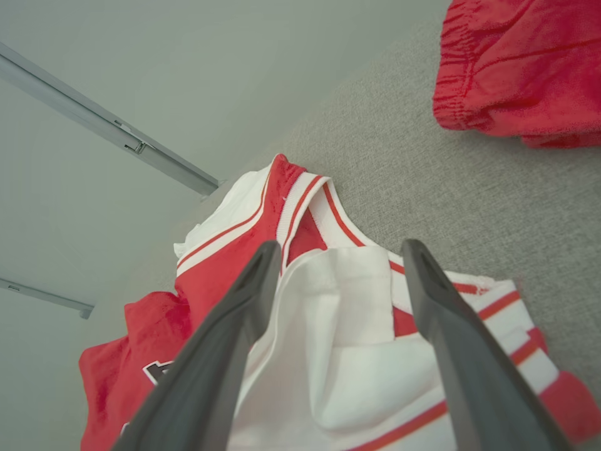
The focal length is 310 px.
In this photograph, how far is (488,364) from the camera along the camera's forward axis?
0.199 feet

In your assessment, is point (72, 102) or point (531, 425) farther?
point (72, 102)

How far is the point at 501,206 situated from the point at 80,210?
1.021 m

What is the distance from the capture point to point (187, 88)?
24.83 inches

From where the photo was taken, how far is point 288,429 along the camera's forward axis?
0.129 meters

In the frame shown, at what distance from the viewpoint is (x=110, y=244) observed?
3.316 feet

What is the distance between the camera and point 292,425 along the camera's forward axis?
12.9cm

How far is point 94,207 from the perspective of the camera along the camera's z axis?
880 millimetres

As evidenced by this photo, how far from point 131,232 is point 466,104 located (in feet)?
3.359

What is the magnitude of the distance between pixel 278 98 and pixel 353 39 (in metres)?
0.186

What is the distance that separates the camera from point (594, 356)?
0.297 feet

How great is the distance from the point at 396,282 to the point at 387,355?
0.039 metres

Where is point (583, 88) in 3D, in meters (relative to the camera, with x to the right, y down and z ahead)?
(0.099, -0.048, 0.097)

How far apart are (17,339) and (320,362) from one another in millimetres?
1433

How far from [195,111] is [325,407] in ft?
2.214

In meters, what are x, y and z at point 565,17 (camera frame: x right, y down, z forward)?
(0.087, -0.069, 0.091)

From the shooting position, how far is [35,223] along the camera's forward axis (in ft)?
3.015

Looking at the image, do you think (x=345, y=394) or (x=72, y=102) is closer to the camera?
(x=345, y=394)

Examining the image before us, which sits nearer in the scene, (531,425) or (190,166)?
(531,425)

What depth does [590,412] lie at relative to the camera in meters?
0.079

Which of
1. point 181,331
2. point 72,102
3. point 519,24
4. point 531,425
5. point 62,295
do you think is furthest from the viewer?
point 62,295

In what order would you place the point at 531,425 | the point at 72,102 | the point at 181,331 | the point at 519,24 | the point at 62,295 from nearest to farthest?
1. the point at 531,425
2. the point at 519,24
3. the point at 181,331
4. the point at 72,102
5. the point at 62,295

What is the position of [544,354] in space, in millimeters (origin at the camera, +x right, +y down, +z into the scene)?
(77, 41, 90)
